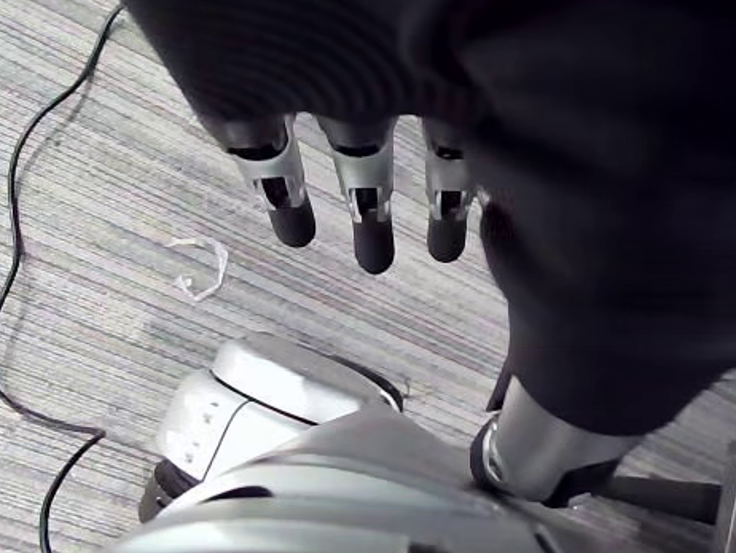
Q: The point at (66, 348) to the point at (74, 223), how far? (in centimeters) A rough figure will do. Say it as you would aloud.
A: Thirteen centimetres
Q: The point at (53, 453) to the point at (234, 515), how far? (in centimeters) A rough figure will do. Say it as you would aloud.
A: Fifty centimetres
Q: The point at (496, 62) to the point at (371, 343), how far? (in centimeters) A rough figure will do. Say it as you would aloud.
A: Fifty centimetres
Q: What's the depth of the point at (234, 515) in this frame? (in centimeters) A rough figure will do. Say it as you would aloud.
A: Seven centimetres
Q: please estimate depth for the point at (66, 348)
(in centimeters) A rough figure will do. Say it as you would aloud.
A: Forty-nine centimetres
